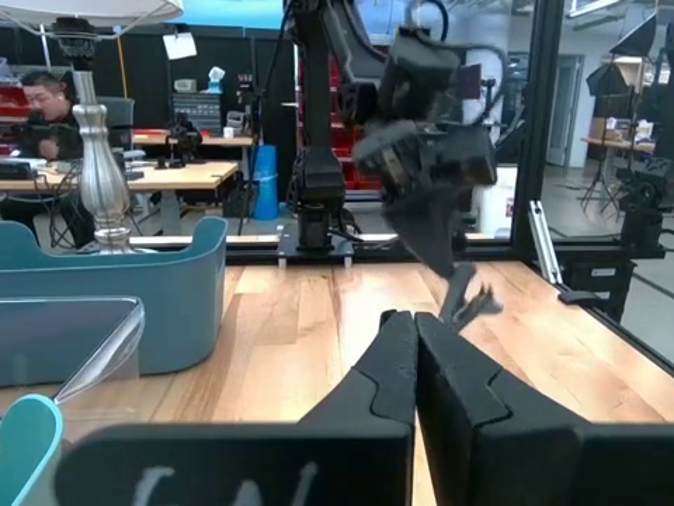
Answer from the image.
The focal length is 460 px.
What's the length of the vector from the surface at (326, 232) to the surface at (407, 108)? roughly 37 centimeters
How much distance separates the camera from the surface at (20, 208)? roughly 222 centimeters
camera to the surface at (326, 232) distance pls roughly 77 centimeters
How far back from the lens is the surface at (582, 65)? roughly 439 centimeters
